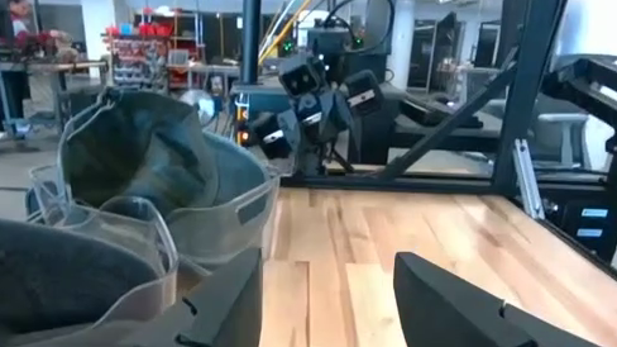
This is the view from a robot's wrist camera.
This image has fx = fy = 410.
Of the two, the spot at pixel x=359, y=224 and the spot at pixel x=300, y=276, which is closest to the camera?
the spot at pixel x=300, y=276
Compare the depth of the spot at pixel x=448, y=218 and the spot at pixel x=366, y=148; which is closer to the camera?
the spot at pixel x=448, y=218
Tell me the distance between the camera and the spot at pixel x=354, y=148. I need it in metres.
around 1.068 metres
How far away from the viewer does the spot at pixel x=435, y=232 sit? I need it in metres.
around 0.643 metres
